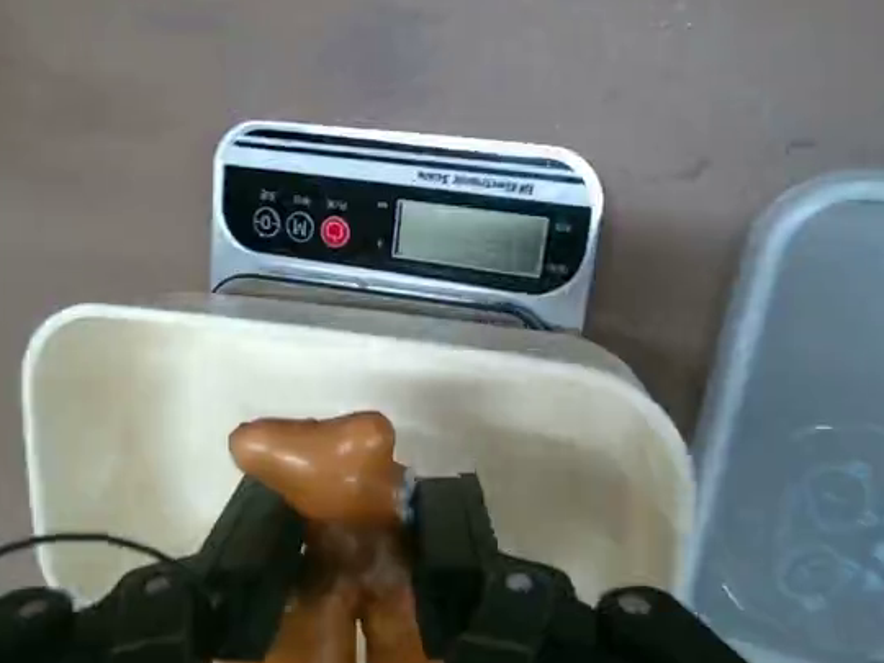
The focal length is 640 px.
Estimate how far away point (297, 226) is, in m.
0.243
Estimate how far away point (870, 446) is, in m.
0.222
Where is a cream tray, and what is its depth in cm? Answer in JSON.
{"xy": [92, 413], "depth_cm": 22.0}
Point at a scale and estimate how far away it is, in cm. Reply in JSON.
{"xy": [414, 225], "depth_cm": 23.2}
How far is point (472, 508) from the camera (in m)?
0.125
